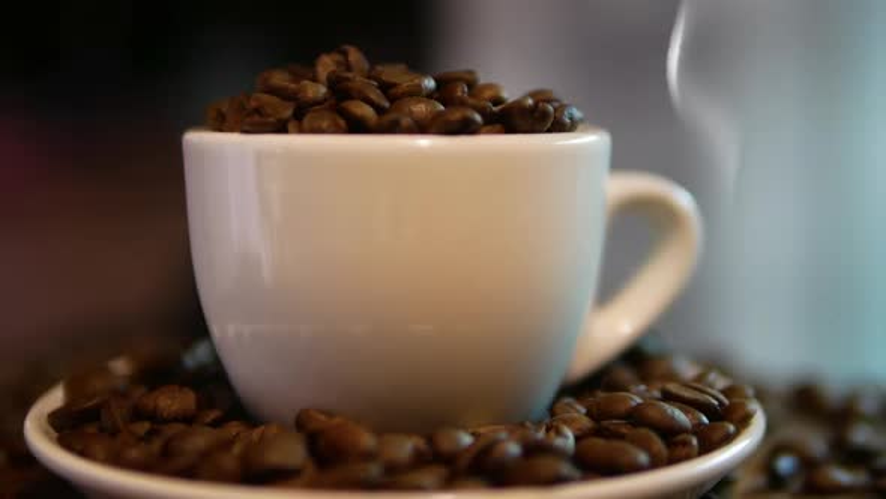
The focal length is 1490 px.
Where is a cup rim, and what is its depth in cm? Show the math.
Position in the image: (398, 140)
Opposite edges: (182, 137), (608, 140)
Apparent span = sqrt((608 - 182)^2 + (140 - 137)^2) = 426 px
Physical span: about 6.4 cm
Depth = focal length * physical span / apparent span = 1490 * 6.4 / 426 = 22.4 cm
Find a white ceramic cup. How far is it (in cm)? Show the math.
Position in the image: (422, 268)
Opposite edges: (197, 272), (693, 263)
Apparent span = sqrt((693 - 197)^2 + (272 - 263)^2) = 496 px
Physical span: about 7.8 cm
Depth = focal length * physical span / apparent span = 1490 * 7.8 / 496 = 23.4 cm
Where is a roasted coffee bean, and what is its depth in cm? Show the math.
Position in the image: (541, 471)
Opposite edges: (502, 474), (577, 469)
Apparent span = sqrt((577 - 502)^2 + (474 - 469)^2) = 75 px
Physical span: about 1.0 cm
Depth = focal length * physical span / apparent span = 1490 * 1.0 / 75 = 19.9 cm
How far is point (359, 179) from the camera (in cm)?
22.5
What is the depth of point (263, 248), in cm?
23.2
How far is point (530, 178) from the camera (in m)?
0.233
